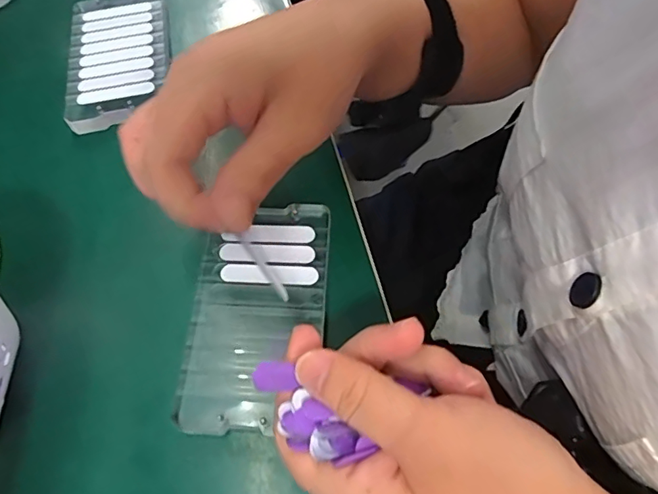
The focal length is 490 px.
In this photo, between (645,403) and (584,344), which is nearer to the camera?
(645,403)

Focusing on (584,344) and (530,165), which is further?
(530,165)

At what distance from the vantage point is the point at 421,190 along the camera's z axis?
1.610ft

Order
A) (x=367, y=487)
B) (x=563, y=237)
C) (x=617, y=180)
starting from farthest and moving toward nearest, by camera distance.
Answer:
(x=563, y=237)
(x=617, y=180)
(x=367, y=487)

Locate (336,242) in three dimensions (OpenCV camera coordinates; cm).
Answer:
(0.4, -0.2, 27.3)

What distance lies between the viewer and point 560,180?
0.21m

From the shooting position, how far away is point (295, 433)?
0.18m

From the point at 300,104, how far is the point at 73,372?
17.7 cm

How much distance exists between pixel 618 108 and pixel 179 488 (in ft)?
0.80

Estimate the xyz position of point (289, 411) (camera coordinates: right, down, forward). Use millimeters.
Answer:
(-15, 62, 187)

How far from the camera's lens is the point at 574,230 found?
0.21 metres

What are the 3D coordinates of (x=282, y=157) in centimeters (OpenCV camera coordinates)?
(-1.9, -3.7, 20.3)

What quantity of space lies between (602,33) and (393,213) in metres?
0.29

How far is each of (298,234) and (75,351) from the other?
0.13m

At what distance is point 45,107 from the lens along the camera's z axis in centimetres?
33.2

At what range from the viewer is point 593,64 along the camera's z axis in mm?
205

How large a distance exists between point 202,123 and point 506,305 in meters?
0.21

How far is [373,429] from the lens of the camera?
6.55 inches

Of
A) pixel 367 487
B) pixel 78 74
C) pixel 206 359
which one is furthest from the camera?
pixel 78 74

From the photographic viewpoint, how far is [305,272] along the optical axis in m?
0.26

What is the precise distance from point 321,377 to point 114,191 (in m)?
0.19

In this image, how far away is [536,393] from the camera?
0.24 metres
